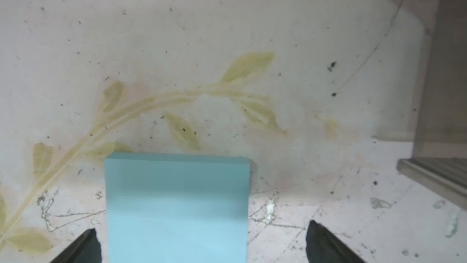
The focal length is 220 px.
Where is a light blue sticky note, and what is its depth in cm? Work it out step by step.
Pixel: (176, 198)
Endpoints: (107, 224), (246, 230)
Span in the image = √((246 − 107)² + (230 − 224)²) = 139 px
True span ≈ 7.6 cm
Depth = focal length × true span ÷ span in the image = 220 × 7.6 ÷ 139 = 12.0 cm
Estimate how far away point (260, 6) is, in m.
0.11
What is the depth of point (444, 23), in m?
0.10
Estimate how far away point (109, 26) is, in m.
0.12
